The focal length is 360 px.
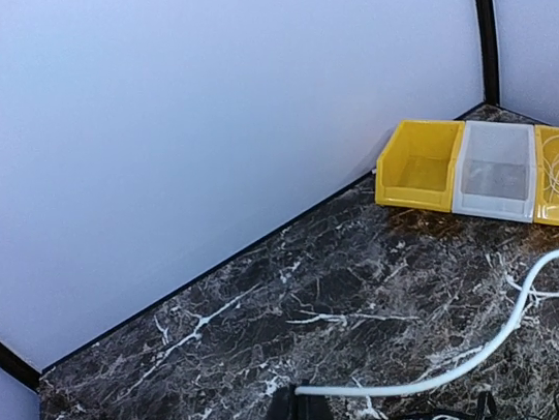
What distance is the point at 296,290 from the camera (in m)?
0.49

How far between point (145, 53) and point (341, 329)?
43.8 cm

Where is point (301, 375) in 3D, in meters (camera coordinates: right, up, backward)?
(0.024, -0.193, -0.386)

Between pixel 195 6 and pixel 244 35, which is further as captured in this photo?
pixel 244 35

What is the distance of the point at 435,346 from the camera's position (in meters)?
0.35

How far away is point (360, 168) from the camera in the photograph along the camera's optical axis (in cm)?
66.4

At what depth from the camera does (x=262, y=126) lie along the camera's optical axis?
542 millimetres

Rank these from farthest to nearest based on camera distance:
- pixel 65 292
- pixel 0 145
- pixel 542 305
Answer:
pixel 65 292 > pixel 0 145 > pixel 542 305

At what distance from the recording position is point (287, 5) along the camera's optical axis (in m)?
0.47

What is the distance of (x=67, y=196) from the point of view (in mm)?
449

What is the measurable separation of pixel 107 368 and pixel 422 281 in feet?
1.60

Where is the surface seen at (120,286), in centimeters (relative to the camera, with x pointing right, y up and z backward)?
(-26.7, -12.6, -54.6)

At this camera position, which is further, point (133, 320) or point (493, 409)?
point (133, 320)

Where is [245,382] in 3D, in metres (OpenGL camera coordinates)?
(-0.043, -0.211, -0.401)

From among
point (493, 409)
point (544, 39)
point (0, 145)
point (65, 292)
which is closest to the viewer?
point (493, 409)

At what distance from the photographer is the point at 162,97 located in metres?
0.46

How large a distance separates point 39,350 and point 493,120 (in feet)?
3.34

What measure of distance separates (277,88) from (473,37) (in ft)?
1.65

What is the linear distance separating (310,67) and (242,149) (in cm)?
17.0

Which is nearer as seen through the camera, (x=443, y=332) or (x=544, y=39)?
(x=443, y=332)

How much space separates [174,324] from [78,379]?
205 millimetres

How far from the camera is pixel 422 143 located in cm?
60.1

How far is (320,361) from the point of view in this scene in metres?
0.39
